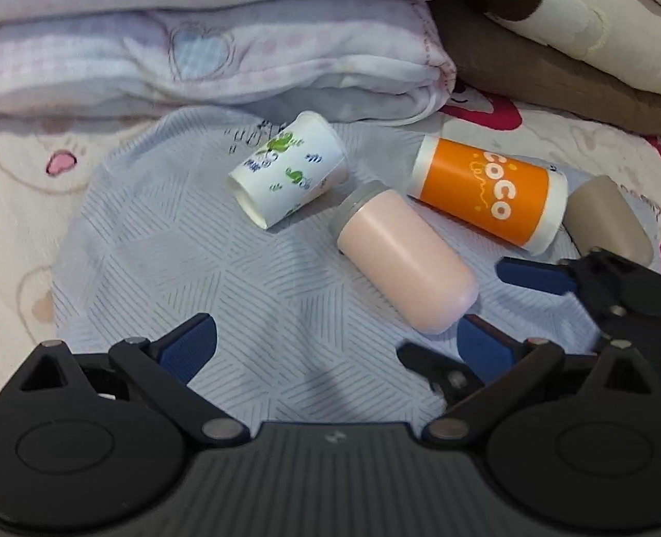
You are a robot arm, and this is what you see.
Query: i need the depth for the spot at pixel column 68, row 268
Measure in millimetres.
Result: 261 millimeters
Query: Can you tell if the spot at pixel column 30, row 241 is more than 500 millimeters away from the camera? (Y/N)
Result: N
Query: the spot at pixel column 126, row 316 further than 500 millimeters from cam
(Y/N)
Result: N
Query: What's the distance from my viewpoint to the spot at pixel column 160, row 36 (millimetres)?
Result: 309 millimeters
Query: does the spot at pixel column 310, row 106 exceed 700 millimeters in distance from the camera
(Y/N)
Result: N
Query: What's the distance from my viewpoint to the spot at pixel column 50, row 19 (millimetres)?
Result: 249 millimeters
